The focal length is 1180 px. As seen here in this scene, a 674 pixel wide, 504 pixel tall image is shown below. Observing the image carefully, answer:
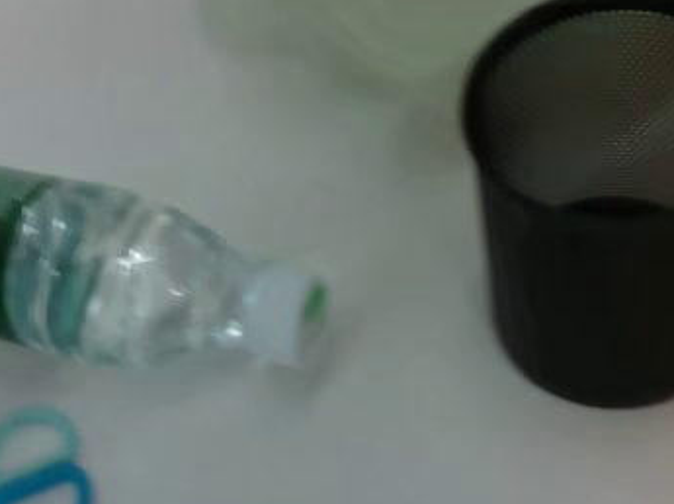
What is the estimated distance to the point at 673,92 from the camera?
0.354 m

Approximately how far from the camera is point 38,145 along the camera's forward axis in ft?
1.609

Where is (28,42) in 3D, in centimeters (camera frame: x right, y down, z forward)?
(-13.6, -9.2, 52.7)

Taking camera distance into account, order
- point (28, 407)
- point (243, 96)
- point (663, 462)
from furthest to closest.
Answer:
point (243, 96) → point (28, 407) → point (663, 462)

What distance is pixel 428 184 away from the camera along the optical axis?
0.445 m

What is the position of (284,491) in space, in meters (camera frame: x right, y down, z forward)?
(-0.017, 0.078, 0.382)

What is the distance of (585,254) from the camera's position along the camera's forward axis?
0.313 meters

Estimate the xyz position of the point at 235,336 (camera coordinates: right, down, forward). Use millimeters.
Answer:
(-33, 27, 380)

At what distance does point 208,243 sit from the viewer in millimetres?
389

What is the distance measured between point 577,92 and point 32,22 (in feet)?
0.907

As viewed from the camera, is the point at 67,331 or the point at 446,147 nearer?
the point at 67,331

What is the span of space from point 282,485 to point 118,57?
219 millimetres

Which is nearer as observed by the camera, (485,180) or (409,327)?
(485,180)

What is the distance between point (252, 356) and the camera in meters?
0.414

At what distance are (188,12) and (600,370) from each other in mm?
258

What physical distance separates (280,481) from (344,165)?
13.2 cm

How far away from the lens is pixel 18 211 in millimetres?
390

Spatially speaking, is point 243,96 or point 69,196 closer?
point 69,196

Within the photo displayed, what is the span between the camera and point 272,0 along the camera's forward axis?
1.538ft

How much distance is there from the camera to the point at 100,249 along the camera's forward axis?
0.381m

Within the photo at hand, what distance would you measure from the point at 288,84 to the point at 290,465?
0.559 ft

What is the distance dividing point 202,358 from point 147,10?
0.602ft

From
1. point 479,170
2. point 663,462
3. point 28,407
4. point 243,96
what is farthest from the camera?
point 243,96
